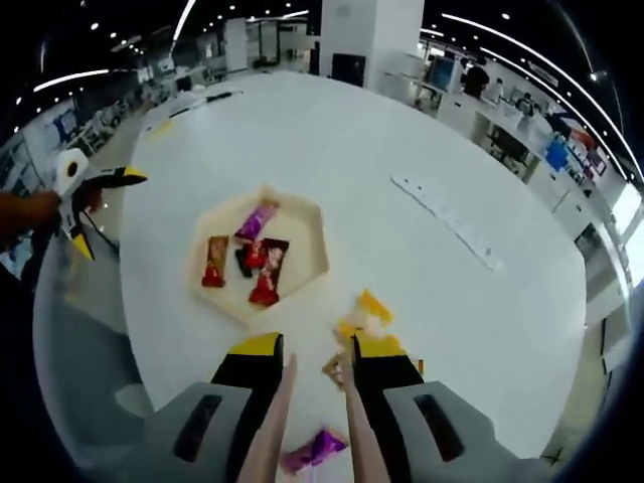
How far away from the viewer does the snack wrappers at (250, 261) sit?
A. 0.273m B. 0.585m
A
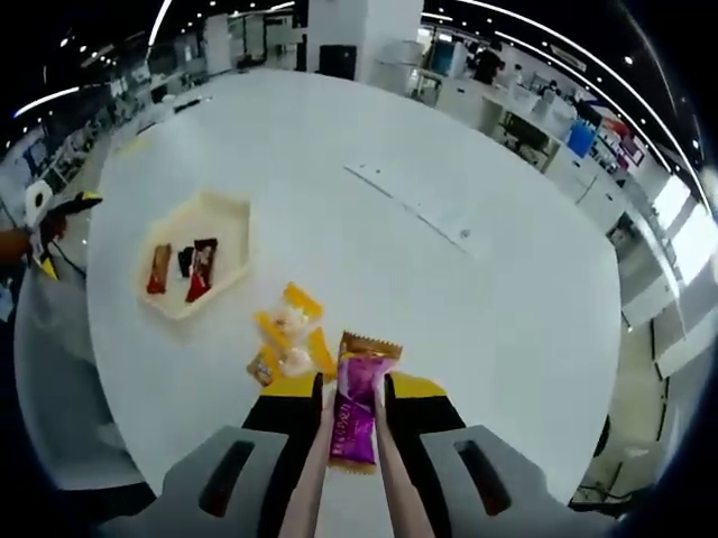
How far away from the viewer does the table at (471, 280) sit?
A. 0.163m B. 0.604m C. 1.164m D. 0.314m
D
